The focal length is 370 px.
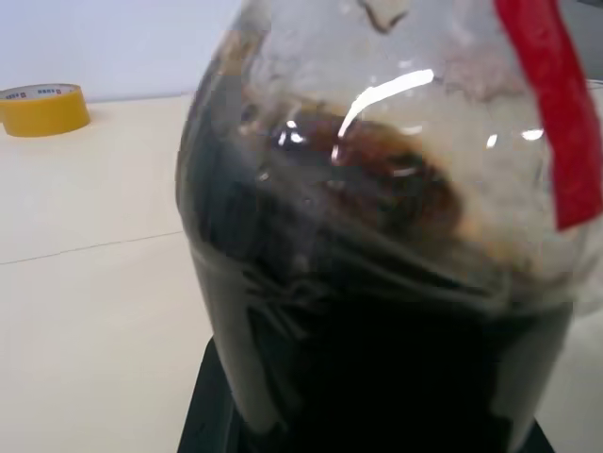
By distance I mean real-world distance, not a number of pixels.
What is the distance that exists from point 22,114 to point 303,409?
1.604ft

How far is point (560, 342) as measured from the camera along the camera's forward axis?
4.14 inches

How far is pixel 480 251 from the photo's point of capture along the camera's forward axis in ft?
0.421

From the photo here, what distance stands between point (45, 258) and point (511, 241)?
24.3 cm

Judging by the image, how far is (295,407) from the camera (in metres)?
0.077

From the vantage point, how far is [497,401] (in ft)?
0.294

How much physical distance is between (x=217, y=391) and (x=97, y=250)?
19.0 centimetres

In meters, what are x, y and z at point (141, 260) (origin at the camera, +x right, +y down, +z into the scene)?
(-0.090, 0.017, 0.212)

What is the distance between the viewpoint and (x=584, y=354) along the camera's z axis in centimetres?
15.4

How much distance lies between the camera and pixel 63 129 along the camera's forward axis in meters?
0.433

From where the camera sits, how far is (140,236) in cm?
23.5

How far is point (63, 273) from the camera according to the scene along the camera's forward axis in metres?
0.205

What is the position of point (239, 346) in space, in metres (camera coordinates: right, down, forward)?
(-0.015, 0.028, 0.090)

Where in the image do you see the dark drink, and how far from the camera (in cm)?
[376, 311], 8.4 cm

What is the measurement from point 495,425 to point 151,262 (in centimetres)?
18.4

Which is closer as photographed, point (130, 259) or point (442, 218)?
point (442, 218)

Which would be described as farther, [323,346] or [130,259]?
[130,259]

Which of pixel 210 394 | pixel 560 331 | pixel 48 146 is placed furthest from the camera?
pixel 48 146
